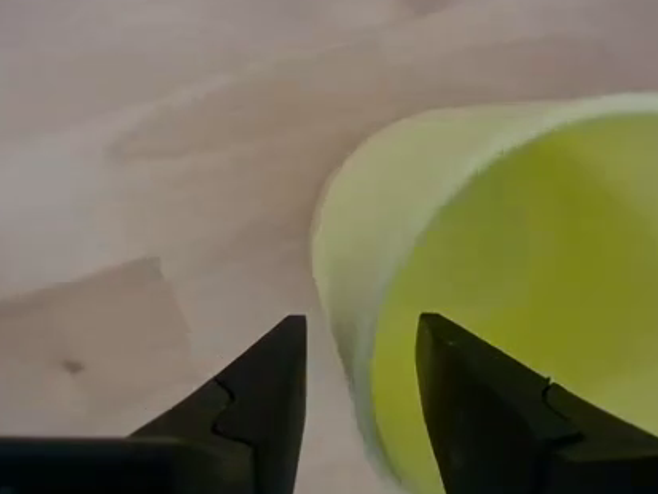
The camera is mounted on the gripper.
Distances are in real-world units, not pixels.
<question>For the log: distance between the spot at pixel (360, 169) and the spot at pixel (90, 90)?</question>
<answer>8.4 cm</answer>
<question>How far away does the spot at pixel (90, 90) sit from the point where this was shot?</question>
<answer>14.9 cm</answer>
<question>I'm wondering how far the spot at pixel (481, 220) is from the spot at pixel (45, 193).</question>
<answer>13.9 cm</answer>
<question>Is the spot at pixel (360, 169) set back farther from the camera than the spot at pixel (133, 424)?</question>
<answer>no</answer>
